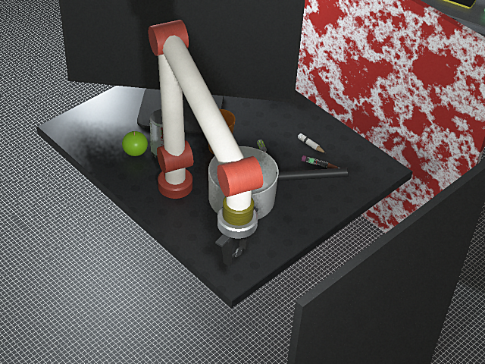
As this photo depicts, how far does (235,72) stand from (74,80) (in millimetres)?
436

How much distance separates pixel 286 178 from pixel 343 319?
386 millimetres

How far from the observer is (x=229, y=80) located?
7.974ft

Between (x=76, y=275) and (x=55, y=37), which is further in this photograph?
(x=55, y=37)

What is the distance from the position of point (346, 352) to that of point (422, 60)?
92.0 cm

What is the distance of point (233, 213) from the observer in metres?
1.85

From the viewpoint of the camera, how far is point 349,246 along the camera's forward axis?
311.4 cm

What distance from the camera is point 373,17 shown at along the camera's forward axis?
2.71 meters

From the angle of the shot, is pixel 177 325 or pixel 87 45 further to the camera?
pixel 177 325

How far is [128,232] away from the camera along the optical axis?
3.12 meters

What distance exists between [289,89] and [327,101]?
2.116 feet

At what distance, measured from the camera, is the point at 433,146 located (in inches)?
109.56

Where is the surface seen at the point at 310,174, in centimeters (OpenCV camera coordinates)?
(16.3, -1.7, 222.8)

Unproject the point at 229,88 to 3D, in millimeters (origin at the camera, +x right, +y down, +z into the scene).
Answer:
(-33, -247, 2450)

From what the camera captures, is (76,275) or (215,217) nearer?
(215,217)

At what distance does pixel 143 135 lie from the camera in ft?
7.80

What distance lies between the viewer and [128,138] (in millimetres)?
2360
